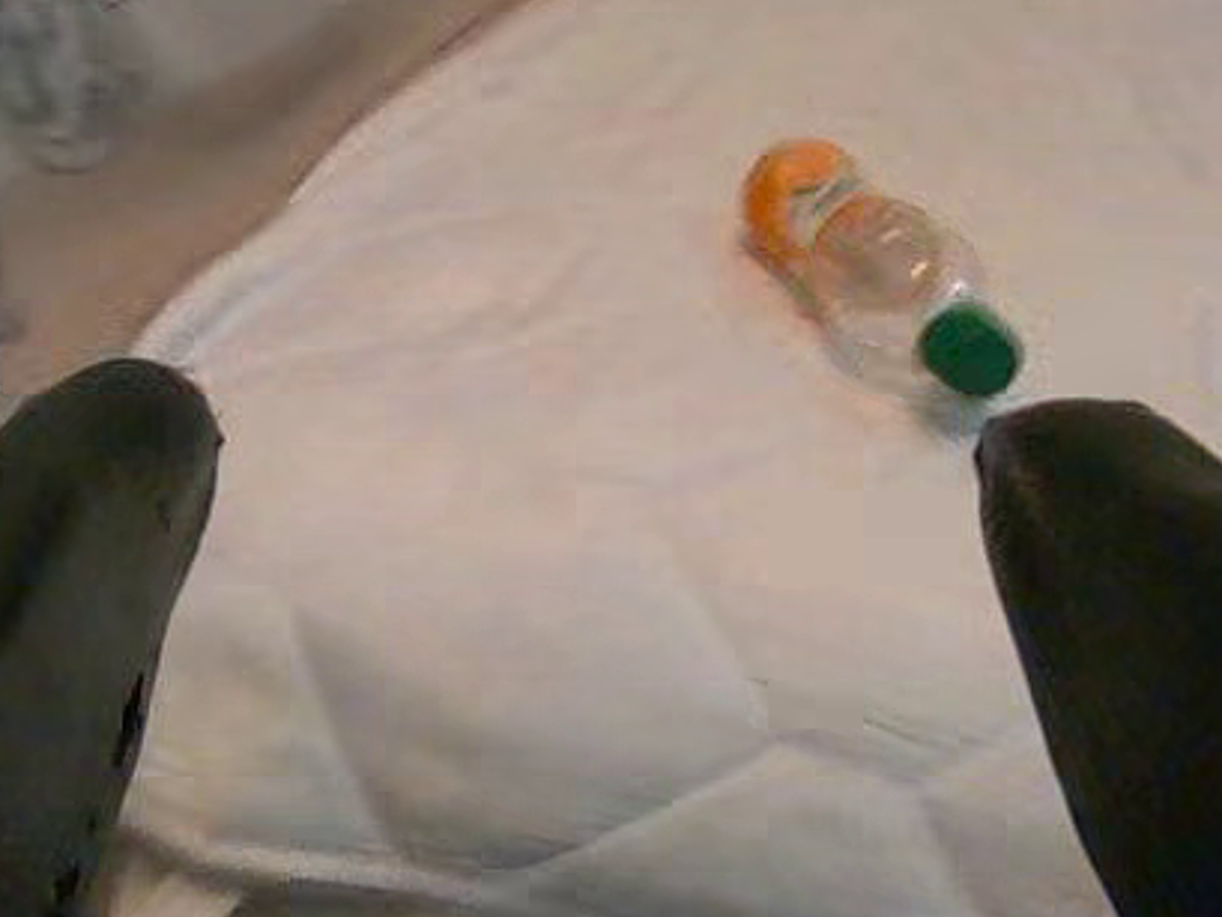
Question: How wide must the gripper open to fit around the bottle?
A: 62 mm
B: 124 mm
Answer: A

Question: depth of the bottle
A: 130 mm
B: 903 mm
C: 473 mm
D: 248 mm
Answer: C

